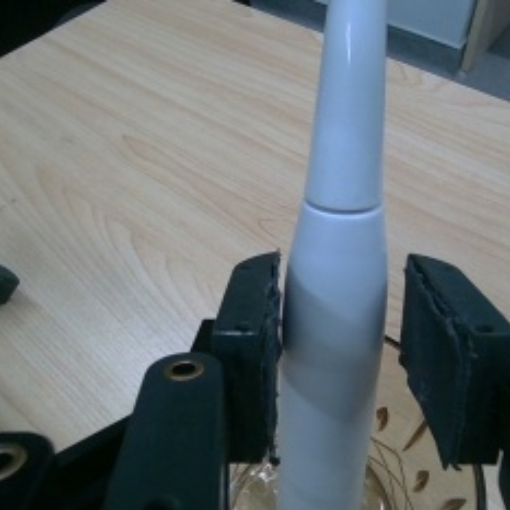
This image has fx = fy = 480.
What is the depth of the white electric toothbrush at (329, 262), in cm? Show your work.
Actual size ≈ 1.8 cm
Edge pixels: (289, 260), (385, 265)
Apparent size = sqrt((385 - 289)^2 + (265 - 260)^2) = 96 px
Distance = focal length * actual size / apparent size = 480 * 1.8 / 96 = 9.0 cm
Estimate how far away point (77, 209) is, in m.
0.285
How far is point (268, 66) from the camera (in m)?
0.365
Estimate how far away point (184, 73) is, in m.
0.363
